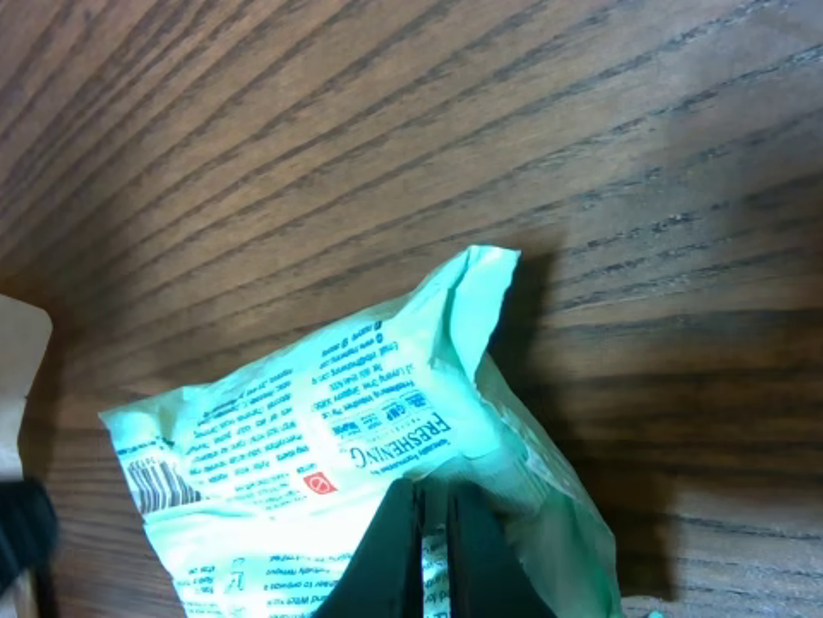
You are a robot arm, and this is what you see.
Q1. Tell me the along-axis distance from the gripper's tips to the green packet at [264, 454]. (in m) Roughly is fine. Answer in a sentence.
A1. In the pointing direction, the distance still to close between the jaws and the green packet at [264, 454] is 0.01 m.

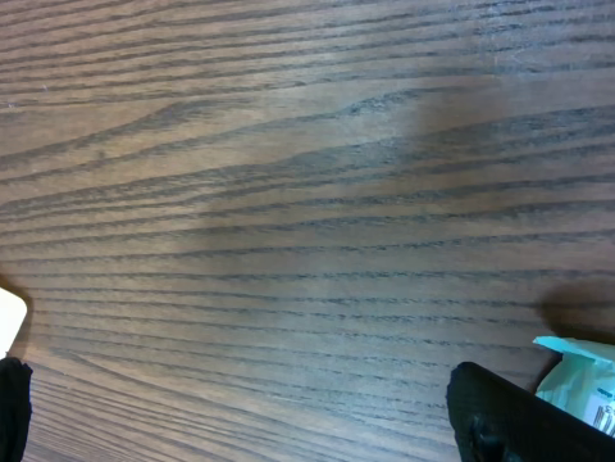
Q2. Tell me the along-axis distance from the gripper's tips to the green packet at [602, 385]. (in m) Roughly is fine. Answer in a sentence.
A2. In the pointing direction, the distance still to close between the jaws and the green packet at [602, 385] is 0.01 m.

